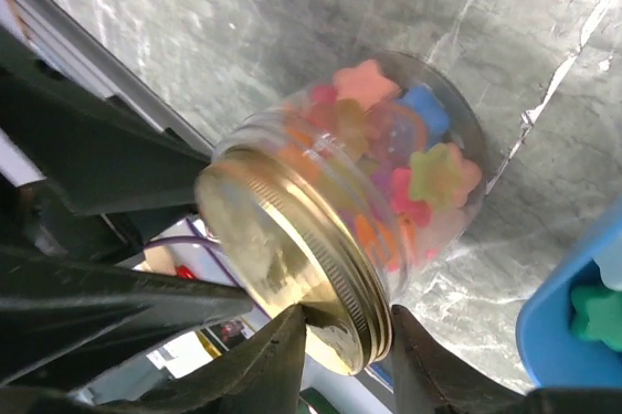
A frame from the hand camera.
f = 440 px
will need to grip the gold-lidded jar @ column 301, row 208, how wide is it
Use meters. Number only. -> 0.070
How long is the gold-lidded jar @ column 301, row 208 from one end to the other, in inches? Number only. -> 4.0
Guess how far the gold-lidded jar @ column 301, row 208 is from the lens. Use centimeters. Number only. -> 11.5
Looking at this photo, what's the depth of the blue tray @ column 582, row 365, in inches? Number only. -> 5.6
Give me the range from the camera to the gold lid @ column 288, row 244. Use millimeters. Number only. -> 120
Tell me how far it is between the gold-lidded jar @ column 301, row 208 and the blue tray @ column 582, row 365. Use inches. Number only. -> 4.1
